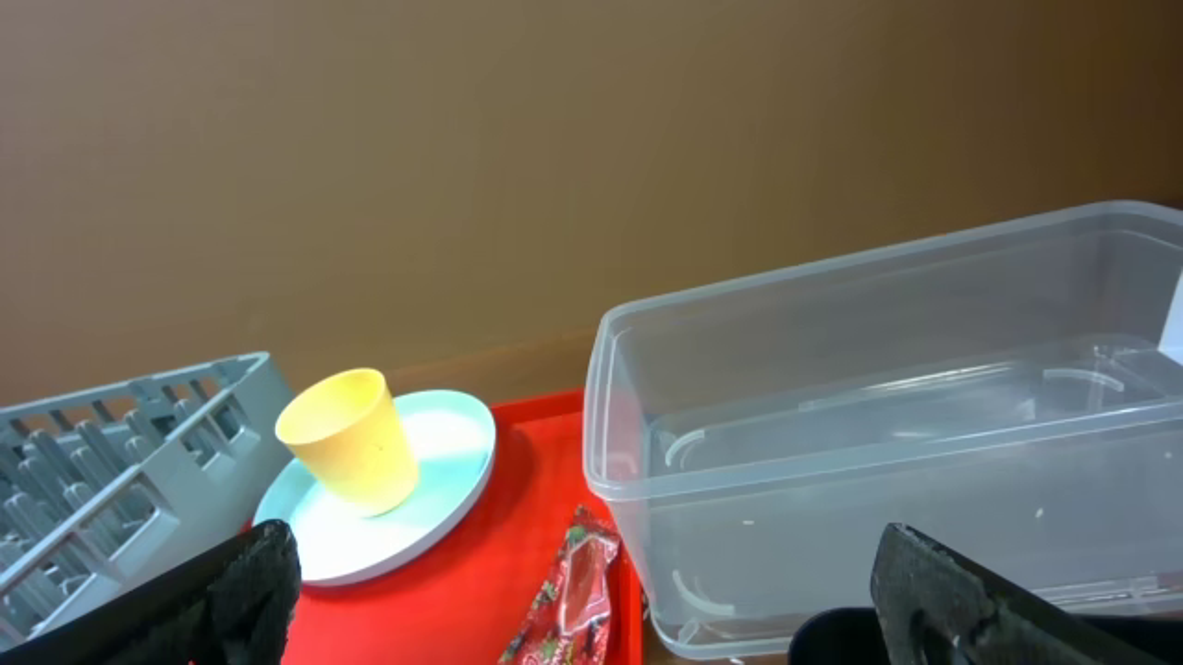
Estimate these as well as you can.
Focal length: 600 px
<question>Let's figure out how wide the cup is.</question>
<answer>2.4 in</answer>
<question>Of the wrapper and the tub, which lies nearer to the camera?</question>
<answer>the wrapper</answer>
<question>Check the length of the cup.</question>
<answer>4.0 in</answer>
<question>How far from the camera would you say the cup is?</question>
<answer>14.6 in</answer>
